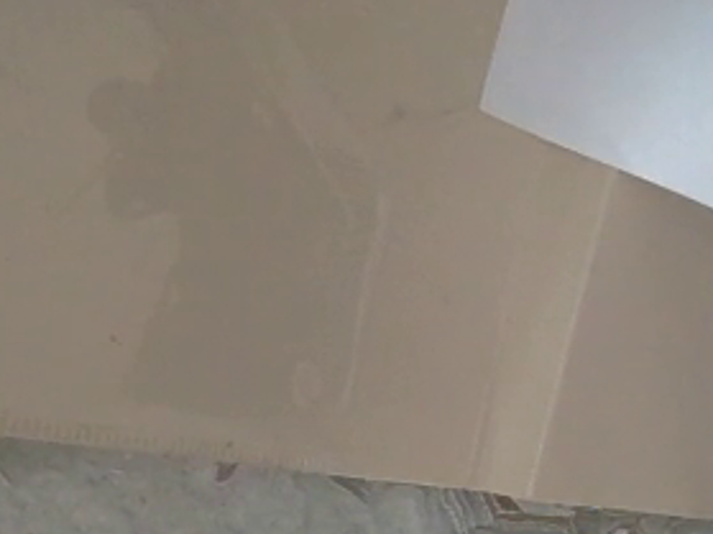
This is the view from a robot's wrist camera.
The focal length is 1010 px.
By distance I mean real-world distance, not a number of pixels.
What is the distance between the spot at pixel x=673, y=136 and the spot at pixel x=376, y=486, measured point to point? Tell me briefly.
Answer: Approximately 112 millimeters.
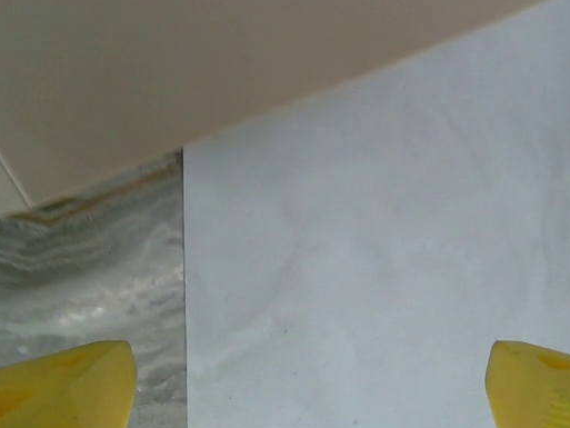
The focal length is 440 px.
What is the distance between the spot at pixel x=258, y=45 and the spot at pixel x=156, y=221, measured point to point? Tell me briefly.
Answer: Approximately 52 millimeters.
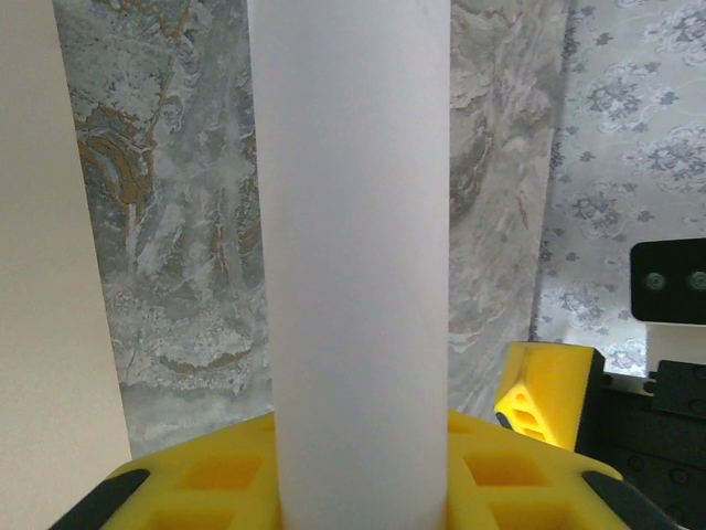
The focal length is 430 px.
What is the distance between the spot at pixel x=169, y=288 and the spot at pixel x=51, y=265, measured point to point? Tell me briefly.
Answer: Approximately 38 millimeters.
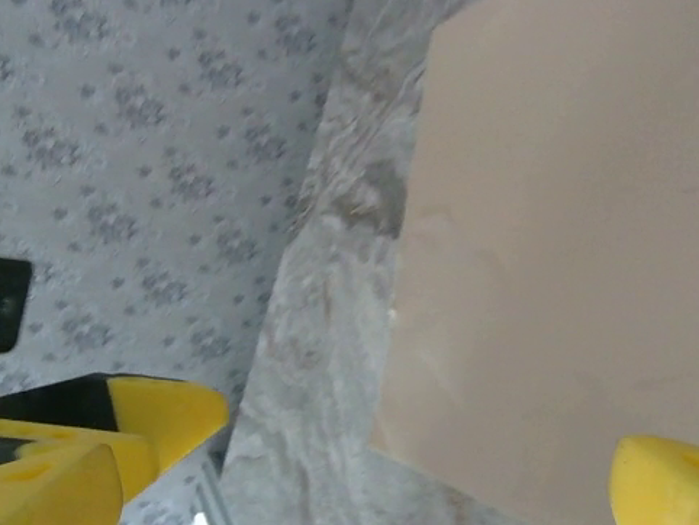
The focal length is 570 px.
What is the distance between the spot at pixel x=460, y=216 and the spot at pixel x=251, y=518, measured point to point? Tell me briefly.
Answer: Approximately 375 millimeters.
